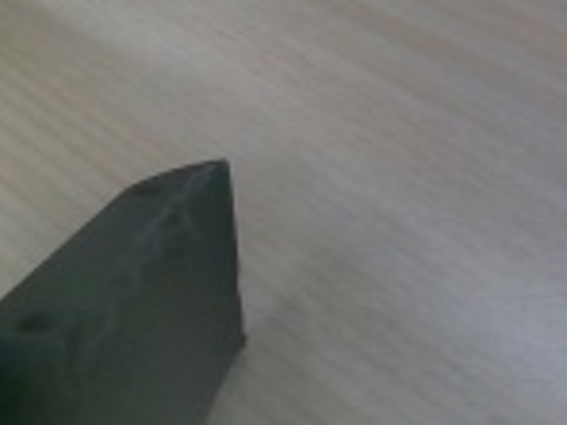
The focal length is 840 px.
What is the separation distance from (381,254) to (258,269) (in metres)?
0.017

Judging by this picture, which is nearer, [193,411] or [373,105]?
[193,411]

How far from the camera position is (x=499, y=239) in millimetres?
114

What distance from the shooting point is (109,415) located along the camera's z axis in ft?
0.229

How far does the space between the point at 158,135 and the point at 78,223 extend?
1.7 cm

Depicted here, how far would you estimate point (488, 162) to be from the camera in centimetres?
11.9

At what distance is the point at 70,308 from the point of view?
0.221ft

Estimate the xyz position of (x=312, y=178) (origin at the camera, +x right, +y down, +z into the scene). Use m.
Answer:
(0.005, -0.005, 0.124)

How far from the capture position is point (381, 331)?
112 millimetres

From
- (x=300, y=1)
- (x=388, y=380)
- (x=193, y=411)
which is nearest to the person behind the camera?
(x=193, y=411)

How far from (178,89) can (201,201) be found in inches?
2.12

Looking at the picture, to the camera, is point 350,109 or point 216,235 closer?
point 216,235

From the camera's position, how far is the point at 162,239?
0.078m

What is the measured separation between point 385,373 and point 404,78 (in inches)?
1.81

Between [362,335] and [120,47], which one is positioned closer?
[362,335]

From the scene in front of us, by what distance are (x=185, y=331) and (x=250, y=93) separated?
0.191ft

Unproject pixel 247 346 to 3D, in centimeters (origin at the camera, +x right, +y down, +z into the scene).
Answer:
(-0.4, 1.8, 11.6)

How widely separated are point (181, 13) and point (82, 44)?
0.016 metres

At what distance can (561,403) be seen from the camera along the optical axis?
103mm

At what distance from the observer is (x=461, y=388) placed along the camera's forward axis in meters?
0.107

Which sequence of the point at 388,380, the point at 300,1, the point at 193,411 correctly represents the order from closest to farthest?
the point at 193,411
the point at 388,380
the point at 300,1

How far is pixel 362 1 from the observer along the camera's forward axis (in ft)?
0.447

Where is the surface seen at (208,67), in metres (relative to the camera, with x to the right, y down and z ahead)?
(-0.011, -0.023, 0.137)
